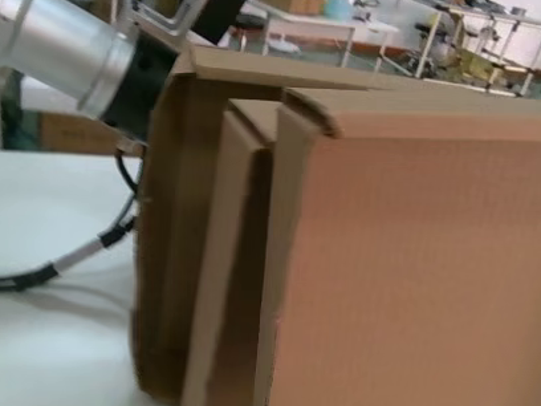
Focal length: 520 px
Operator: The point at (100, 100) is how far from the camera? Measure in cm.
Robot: 35.7 cm
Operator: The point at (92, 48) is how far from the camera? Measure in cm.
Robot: 34.4 cm
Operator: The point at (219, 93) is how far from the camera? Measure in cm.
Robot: 30.4 cm
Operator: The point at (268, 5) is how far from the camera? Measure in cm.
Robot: 278.7 cm
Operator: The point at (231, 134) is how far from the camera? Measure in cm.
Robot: 20.8 cm
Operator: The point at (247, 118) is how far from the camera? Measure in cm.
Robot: 20.1 cm
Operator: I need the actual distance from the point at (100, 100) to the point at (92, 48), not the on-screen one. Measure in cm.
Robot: 3.4 cm
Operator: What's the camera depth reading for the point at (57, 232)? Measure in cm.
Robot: 53.9 cm
